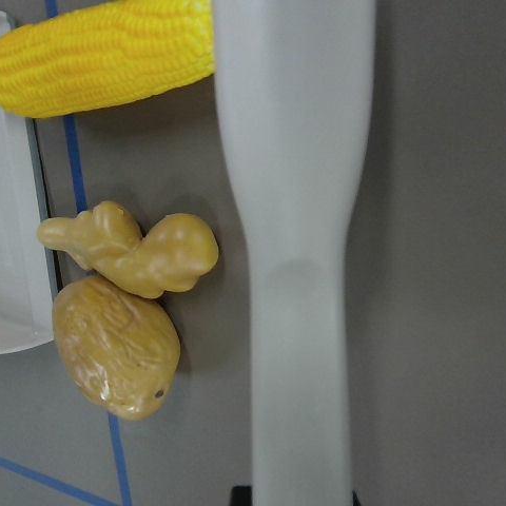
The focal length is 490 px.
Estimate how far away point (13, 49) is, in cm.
25.9
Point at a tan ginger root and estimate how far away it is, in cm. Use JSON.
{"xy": [164, 260], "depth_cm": 26.1}
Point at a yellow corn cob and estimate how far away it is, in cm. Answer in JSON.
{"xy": [120, 52], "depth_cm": 22.5}
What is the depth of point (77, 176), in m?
0.322
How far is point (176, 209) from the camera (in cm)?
28.4
